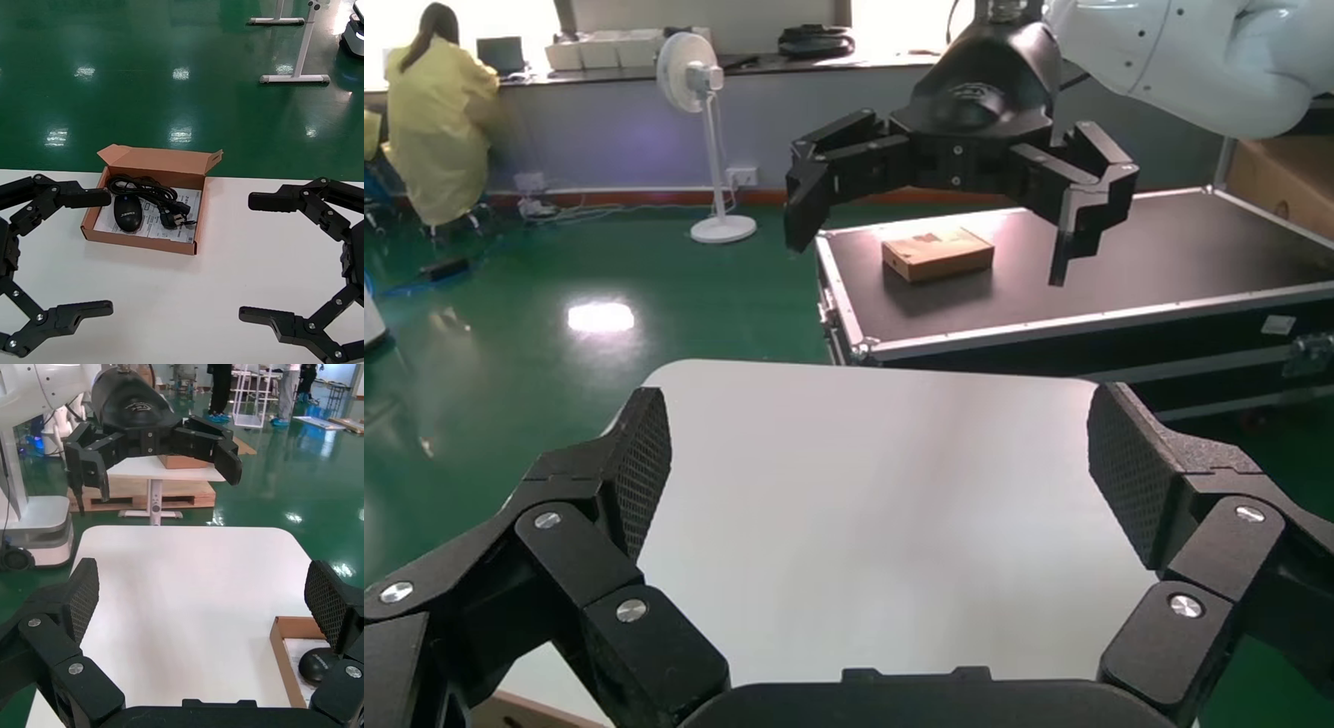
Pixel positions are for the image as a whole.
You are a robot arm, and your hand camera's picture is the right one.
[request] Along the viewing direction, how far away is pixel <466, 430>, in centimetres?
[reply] about 203.6 centimetres
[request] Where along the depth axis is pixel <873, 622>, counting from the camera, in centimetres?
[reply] about 56.0 centimetres
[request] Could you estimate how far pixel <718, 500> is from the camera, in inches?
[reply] about 26.8 inches
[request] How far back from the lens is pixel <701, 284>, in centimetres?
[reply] about 290.9 centimetres
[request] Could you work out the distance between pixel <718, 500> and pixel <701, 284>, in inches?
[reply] about 92.1 inches
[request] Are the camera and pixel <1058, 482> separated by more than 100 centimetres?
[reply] no
